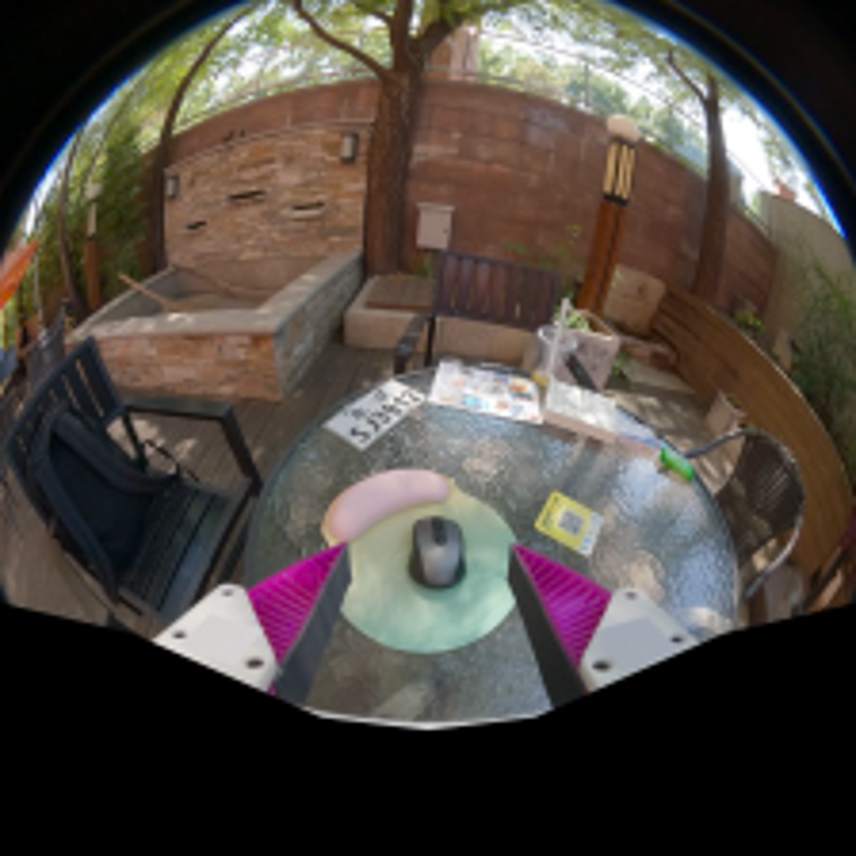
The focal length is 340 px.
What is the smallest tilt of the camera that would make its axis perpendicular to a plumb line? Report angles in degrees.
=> 39
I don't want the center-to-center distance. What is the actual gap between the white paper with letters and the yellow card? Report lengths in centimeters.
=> 26
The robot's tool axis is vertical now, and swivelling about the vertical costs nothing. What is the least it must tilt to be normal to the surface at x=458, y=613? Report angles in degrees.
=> 1
